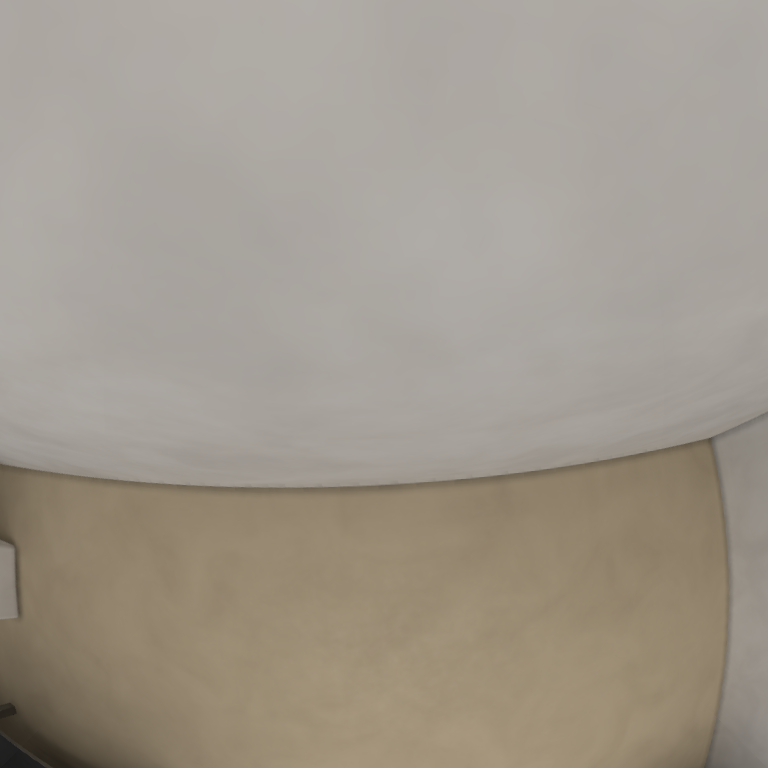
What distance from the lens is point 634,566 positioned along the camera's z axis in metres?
1.17

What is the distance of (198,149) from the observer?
128 mm

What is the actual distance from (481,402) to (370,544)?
3.086ft

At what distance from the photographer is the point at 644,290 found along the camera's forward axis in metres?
0.25

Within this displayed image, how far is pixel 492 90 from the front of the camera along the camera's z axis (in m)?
0.11

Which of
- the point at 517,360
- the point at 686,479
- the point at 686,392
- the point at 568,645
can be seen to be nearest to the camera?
the point at 517,360

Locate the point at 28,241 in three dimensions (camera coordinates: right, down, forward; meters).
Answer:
(-0.241, -0.097, 0.141)

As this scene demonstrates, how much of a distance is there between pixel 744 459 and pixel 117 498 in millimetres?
3062

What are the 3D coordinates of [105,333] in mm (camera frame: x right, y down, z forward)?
(-257, -47, 257)

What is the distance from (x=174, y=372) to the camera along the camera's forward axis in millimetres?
343

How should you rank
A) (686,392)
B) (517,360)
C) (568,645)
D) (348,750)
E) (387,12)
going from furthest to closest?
(568,645) > (348,750) > (686,392) > (517,360) > (387,12)

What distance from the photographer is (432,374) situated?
39.1 centimetres

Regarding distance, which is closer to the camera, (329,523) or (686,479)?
(329,523)

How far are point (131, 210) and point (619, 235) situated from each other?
307mm

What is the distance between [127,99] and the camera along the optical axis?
0.09 meters

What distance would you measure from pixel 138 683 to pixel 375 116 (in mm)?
1916

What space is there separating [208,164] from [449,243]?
14.6cm

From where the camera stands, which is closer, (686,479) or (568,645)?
(568,645)

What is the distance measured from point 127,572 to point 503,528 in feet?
5.18

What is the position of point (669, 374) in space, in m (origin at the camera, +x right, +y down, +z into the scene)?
(0.454, -0.015, 0.440)

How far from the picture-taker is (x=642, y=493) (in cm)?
130.4

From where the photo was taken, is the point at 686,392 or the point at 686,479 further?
the point at 686,479

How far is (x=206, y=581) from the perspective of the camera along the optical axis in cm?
111.9
